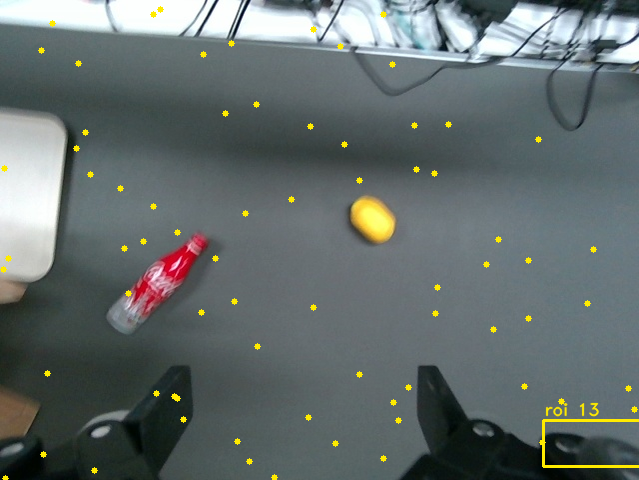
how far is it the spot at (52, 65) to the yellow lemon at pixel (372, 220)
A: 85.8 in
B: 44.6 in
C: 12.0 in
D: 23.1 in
D

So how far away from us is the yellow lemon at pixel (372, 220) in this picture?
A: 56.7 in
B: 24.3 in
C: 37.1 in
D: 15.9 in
B

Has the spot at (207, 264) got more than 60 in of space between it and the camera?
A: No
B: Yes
A

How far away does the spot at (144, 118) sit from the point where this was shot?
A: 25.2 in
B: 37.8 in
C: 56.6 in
A

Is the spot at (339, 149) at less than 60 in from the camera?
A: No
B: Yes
B

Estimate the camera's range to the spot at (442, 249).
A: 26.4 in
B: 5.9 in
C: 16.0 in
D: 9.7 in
A

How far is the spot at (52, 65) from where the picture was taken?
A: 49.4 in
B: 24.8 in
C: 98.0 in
B

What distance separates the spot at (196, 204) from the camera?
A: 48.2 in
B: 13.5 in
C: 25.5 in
C

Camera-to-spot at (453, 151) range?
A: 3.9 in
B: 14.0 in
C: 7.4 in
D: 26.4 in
D

